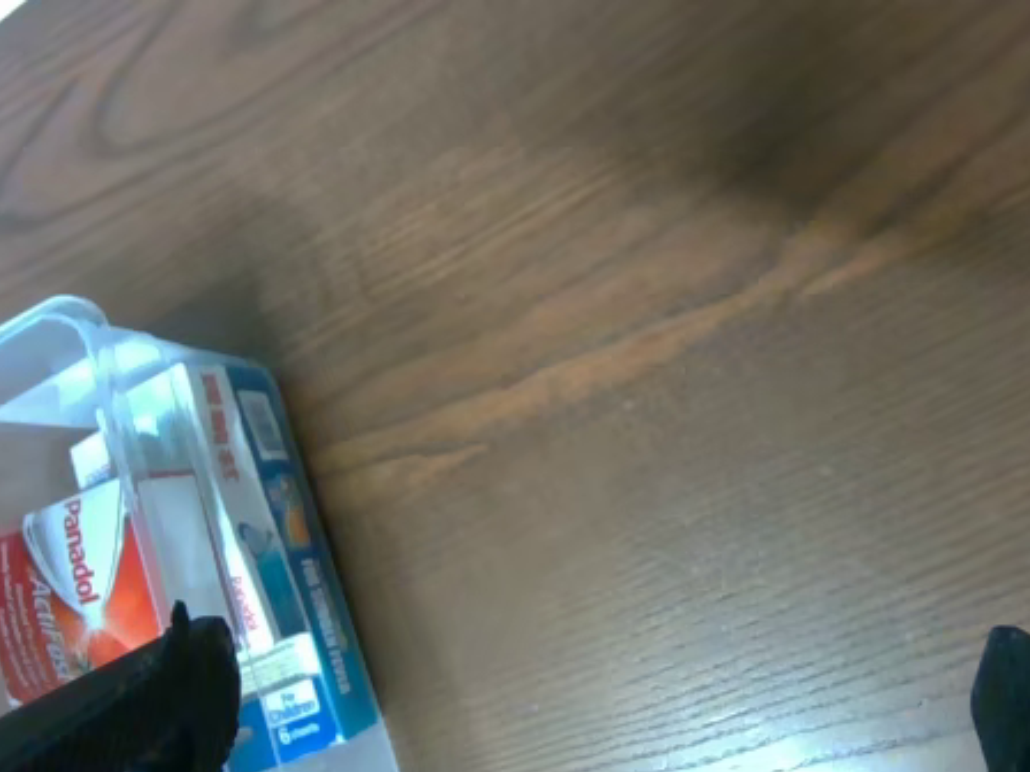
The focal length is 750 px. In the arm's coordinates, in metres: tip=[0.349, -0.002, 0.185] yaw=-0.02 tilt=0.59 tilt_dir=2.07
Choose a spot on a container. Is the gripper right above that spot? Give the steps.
Container: pixel (67, 410)
Spot straight below the gripper: (769, 540)
Error right in the image ≈ -0.294 m
Error up in the image ≈ 0.050 m
Image right, in the arm's axes = (cos(yaw), sin(yaw)) = (cos(-0.02), sin(-0.02)) = (1.000, -0.020)
Image up, in the arm's axes = (-sin(yaw), cos(yaw)) = (0.020, 1.000)
Move = error right * image right + error up * image up = -0.294 * (1.000, -0.020) + 0.050 * (0.020, 1.000) = (-0.293, 0.056) m
Goal = tip + move = (0.349, -0.002) + (-0.293, 0.056) = (0.056, 0.054) m
Length of the move = sqrt((-0.293)^2 + 0.056^2) = 0.298 m
Lined up (within 0.02 m)? 0.298 >= 0.02, so no
